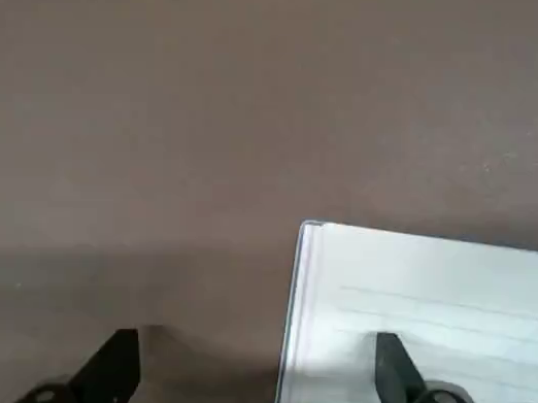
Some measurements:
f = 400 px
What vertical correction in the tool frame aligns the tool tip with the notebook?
Shift 0.4 inches up to line up.
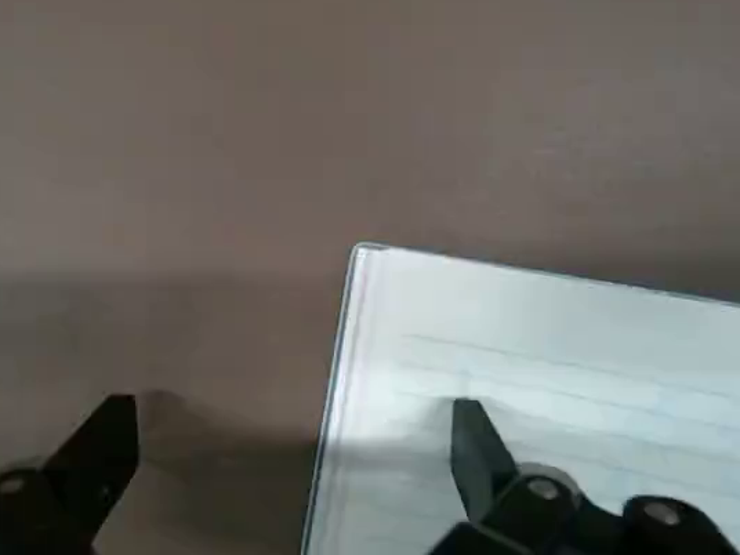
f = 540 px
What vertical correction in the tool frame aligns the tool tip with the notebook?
Shift 0.4 inches up to line up.
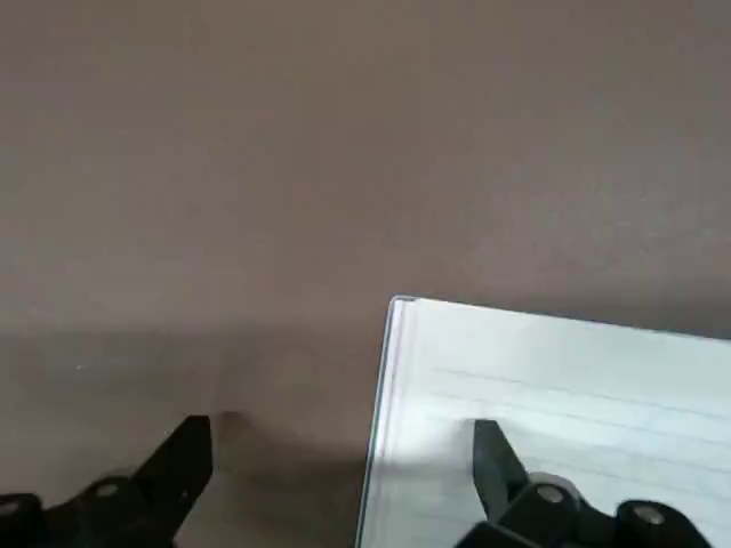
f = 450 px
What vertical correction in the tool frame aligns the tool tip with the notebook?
Shift 0.4 inches up to line up.
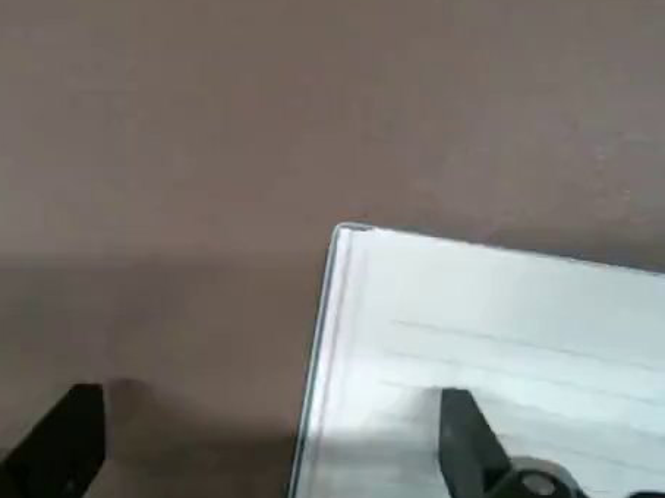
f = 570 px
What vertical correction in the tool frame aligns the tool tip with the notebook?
Shift 0.4 inches up to line up.
